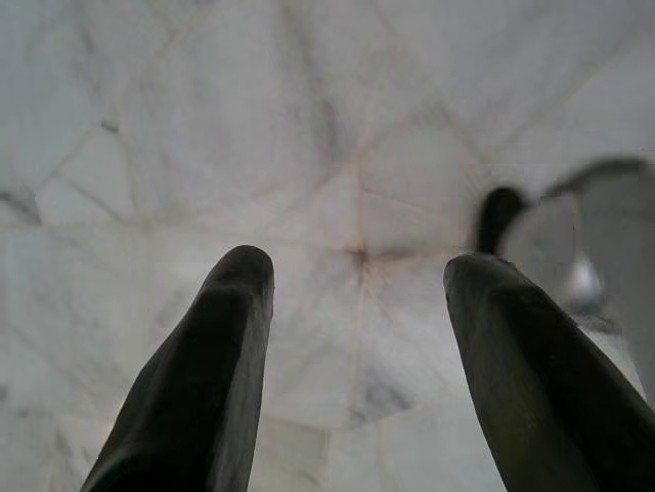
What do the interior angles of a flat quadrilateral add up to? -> They add up to 360 degrees.
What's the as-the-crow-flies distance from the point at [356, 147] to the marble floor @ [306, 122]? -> Approximately 8.5cm.
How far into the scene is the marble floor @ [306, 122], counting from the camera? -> Looks like 62.8cm.
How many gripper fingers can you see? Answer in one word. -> Two
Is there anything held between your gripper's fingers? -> No, the fingers are open with nothing held between them.
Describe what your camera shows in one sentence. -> Two dark gripper fingers reach out over a pale, veined marble floor, with a blurry, shiny grey object with a black part at the right.
